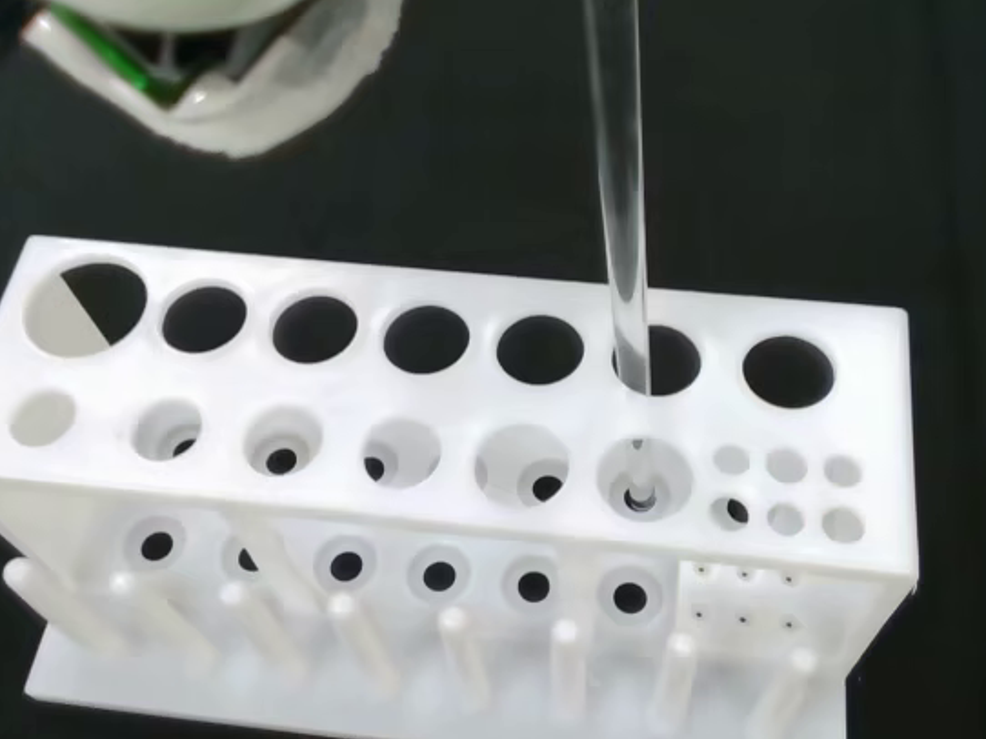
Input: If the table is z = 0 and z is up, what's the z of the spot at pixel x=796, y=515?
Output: 8.7cm
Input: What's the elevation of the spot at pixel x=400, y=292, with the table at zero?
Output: 8.7cm
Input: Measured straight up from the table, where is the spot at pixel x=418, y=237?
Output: 0.0cm
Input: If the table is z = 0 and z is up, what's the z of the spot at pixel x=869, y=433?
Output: 8.8cm
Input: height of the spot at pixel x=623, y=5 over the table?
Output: 20.6cm
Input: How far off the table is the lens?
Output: 31.8cm
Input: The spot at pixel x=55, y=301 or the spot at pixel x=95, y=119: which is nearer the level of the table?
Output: The spot at pixel x=95, y=119
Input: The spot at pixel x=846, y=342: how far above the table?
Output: 8.8cm
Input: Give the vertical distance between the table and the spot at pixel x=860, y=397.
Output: 8.8cm
